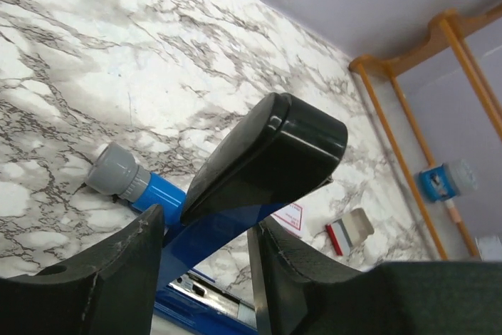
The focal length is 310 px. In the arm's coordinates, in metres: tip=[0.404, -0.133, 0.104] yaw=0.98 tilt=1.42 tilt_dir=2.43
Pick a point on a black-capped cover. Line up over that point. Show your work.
Black-capped cover: at (267, 152)
Spot straight below the gripper: (132, 251)
Error right in the image ≈ -0.028 m (measured parallel to the ground, though from here the point appears right of the landing spot)
Error up in the image ≈ -0.012 m (measured parallel to the ground, though from here the point appears above the landing spot)
Image right, in the arm's axes = (cos(yaw), sin(yaw)) = (cos(0.98), sin(0.98)) = (0.557, 0.830)
Image up, in the arm's axes = (-sin(yaw), cos(yaw)) = (-0.830, 0.557)
Move = error right * image right + error up * image up = -0.028 * (0.557, 0.830) + (-0.012) * (-0.830, 0.557) = (-0.006, -0.030) m
New position = tip + move = (0.404, -0.133) + (-0.006, -0.030) = (0.398, -0.163) m
Distance to move = sqrt((-0.006)^2 + (-0.030)^2) = 0.031 m
Lined up already (within 0.02 m)? 0.031 >= 0.02, so no
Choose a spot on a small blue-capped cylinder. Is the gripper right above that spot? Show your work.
Small blue-capped cylinder: at (132, 184)
Spot straight below the gripper: (132, 251)
Error right in the image ≈ -0.016 m
Error up in the image ≈ 0.035 m
Image right, in the arm's axes = (cos(yaw), sin(yaw)) = (cos(0.98), sin(0.98)) = (0.557, 0.830)
Image up, in the arm's axes = (-sin(yaw), cos(yaw)) = (-0.830, 0.557)
Move = error right * image right + error up * image up = -0.016 * (0.557, 0.830) + 0.035 * (-0.830, 0.557) = (-0.038, 0.006) m
New position = tip + move = (0.404, -0.133) + (-0.038, 0.006) = (0.366, -0.127) m
Distance to move = sqrt((-0.038)^2 + 0.006^2) = 0.038 m
Lined up (within 0.02 m)? 0.038 >= 0.02, so no
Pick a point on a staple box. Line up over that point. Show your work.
Staple box: at (287, 217)
Spot straight below the gripper: (132, 251)
Error right in the image ≈ 0.150 m
Error up in the image ≈ 0.055 m
Image right, in the arm's axes = (cos(yaw), sin(yaw)) = (cos(0.98), sin(0.98)) = (0.557, 0.830)
Image up, in the arm's axes = (-sin(yaw), cos(yaw)) = (-0.830, 0.557)
Move = error right * image right + error up * image up = 0.150 * (0.557, 0.830) + 0.055 * (-0.830, 0.557) = (0.038, 0.155) m
New position = tip + move = (0.404, -0.133) + (0.038, 0.155) = (0.442, 0.022) m
Distance to move = sqrt(0.038^2 + 0.155^2) = 0.160 m
Lined up already (within 0.02 m)? 0.160 >= 0.02, so no
